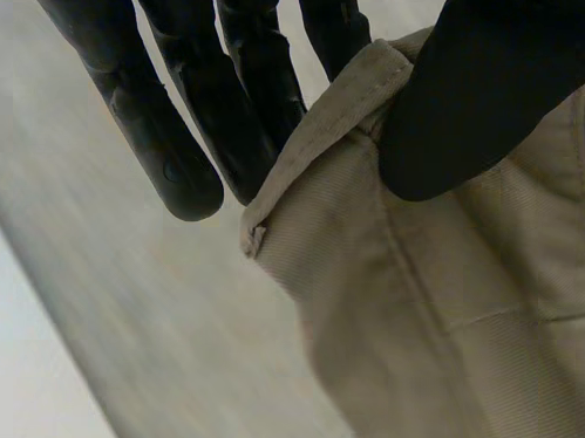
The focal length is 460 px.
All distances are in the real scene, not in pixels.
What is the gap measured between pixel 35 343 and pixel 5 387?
80 millimetres

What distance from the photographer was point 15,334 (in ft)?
1.974

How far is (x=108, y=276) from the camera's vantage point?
0.670 m

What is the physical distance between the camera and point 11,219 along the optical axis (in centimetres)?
66.9

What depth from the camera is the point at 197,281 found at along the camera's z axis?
67.1 centimetres

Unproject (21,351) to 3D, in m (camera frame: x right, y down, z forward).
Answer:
(-0.341, 0.168, 0.595)

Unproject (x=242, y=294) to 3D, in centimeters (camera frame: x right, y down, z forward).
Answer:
(-7.2, 10.9, 67.1)

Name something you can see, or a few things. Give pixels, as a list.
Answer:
- shorts (501,327)

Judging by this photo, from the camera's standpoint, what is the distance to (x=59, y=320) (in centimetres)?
66.8

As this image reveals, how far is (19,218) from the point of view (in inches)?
26.36

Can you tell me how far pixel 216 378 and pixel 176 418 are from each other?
0.261ft

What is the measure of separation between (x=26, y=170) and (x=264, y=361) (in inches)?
17.21

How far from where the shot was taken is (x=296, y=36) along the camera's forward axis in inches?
26.46

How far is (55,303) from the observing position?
66.9 cm

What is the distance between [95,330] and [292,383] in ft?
0.956
